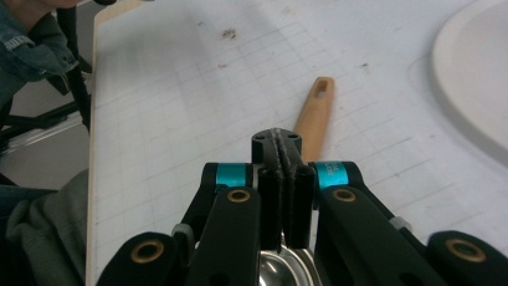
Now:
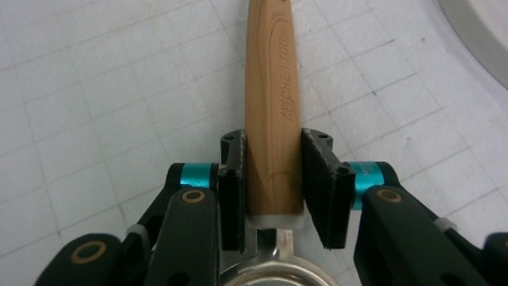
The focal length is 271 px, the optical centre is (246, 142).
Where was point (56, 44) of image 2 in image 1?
[194, 154]
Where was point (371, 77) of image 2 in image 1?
[394, 164]
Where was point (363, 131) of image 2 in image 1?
[391, 201]
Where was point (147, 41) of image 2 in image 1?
[244, 150]
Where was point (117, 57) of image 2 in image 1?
[228, 160]
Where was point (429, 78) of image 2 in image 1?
[440, 163]
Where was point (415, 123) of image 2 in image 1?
[432, 195]
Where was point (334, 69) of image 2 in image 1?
[366, 160]
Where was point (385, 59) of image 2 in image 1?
[404, 151]
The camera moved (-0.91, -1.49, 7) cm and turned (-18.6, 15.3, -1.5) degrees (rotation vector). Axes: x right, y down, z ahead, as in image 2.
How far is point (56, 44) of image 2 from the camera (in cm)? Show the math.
In image 1: (194, 154)
Lens distortion: small
With the camera's turn undone = (194, 154) rotated by (18.6, -15.3, 1.5) degrees = (109, 57)
Disparity in x = 109 - 56 = 53 px
Pixels from centre = 109 - 246 = -137 px
Depth = (focal length * move right - pixels from centre * move ahead) / disparity = (271 * (-0.91) - (-137) * 7) / 53 = (-246.61 - (-959)) / 53 = 712.39 / 53 = 13.4 cm
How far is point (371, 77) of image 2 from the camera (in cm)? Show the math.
In image 1: (394, 164)
Lens distortion: small
With the camera's turn undone = (394, 164) rotated by (18.6, -15.3, 1.5) degrees = (313, 79)
Disparity in x = 313 - 371 = -58 px
Pixels from centre = 313 - 246 = 67 px
Depth = (focal length * move right - pixels from centre * move ahead) / disparity = (271 * (-0.91) - 67 * 7) / (-58) = (-246.61 - 469) / (-58) = -715.61 / (-58) = 12.3 cm
